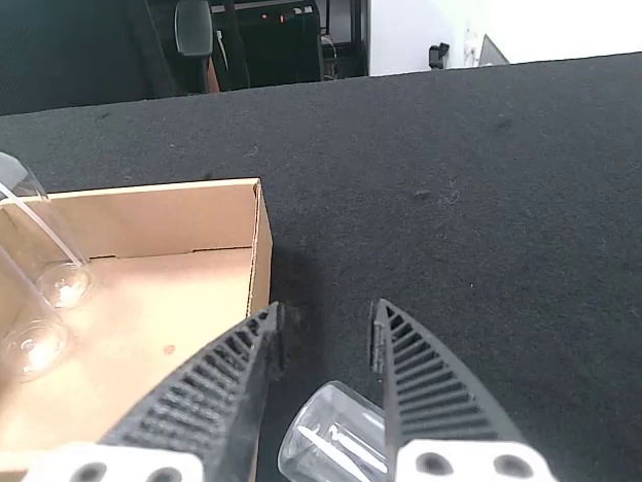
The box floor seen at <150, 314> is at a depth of 26 centimetres.
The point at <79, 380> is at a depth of 24 centimetres.
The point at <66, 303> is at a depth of 27 centimetres.
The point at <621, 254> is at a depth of 26 centimetres.
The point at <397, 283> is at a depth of 26 centimetres.
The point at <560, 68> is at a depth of 41 centimetres.
